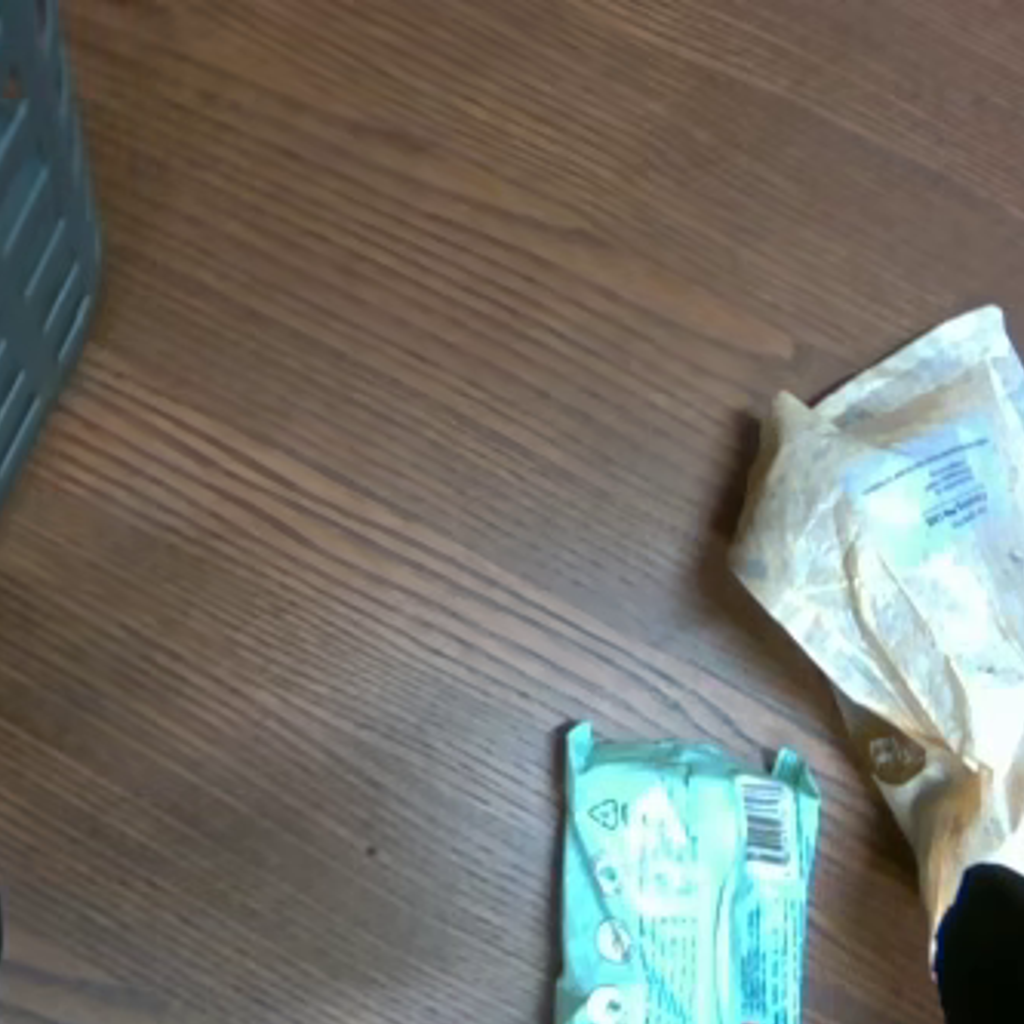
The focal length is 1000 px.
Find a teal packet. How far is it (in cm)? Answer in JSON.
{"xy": [687, 850], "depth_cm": 29.5}
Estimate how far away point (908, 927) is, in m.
0.320
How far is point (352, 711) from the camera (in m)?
0.313
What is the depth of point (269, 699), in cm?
31.1
